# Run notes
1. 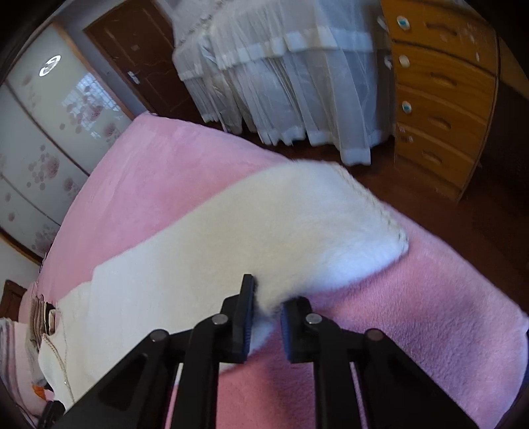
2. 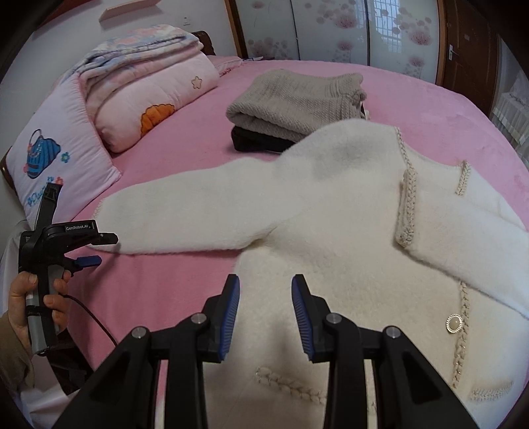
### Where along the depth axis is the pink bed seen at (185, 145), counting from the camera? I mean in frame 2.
44.9 cm

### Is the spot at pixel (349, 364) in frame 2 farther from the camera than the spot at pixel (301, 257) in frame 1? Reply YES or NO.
NO

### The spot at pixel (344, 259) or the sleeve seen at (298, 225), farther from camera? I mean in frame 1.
The sleeve seen at (298, 225)

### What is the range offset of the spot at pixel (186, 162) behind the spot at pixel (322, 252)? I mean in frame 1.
16.7 cm

